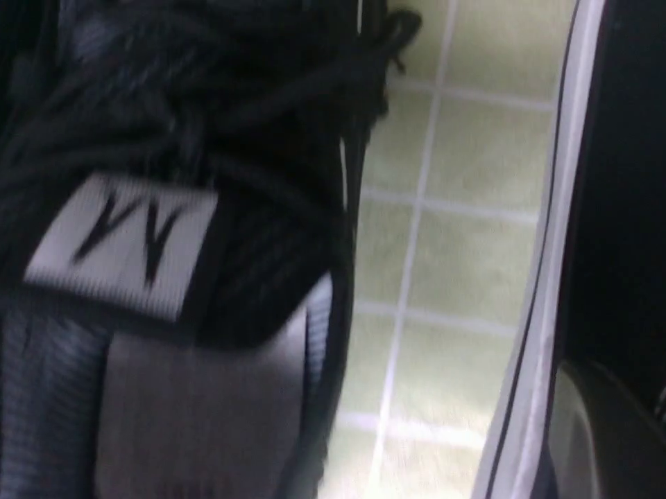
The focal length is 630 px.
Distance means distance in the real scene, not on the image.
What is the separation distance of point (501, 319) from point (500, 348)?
1.0 centimetres

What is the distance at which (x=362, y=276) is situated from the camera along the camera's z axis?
0.218 meters

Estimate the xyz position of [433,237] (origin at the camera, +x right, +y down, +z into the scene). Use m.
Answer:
(0.035, -0.004, 0.218)

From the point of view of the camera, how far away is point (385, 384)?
8.58 inches

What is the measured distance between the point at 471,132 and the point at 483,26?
0.121 feet

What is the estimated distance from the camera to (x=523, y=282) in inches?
8.61

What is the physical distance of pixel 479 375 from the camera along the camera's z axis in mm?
219

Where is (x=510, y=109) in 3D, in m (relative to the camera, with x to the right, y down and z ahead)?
(0.062, -0.049, 0.220)

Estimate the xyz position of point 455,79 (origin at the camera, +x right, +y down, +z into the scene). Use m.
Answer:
(0.043, -0.059, 0.220)

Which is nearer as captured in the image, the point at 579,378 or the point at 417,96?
the point at 579,378

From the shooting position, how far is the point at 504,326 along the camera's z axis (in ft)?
0.718

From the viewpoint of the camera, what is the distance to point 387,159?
0.718ft

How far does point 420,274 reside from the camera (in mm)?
218

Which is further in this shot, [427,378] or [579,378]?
[427,378]

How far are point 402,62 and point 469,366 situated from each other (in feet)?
0.357

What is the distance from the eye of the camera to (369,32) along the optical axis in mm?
212

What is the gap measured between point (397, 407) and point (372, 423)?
0.40 inches

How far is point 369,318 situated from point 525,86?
0.098 m

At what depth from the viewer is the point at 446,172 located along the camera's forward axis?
0.719 feet

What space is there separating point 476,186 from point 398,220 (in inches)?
1.17
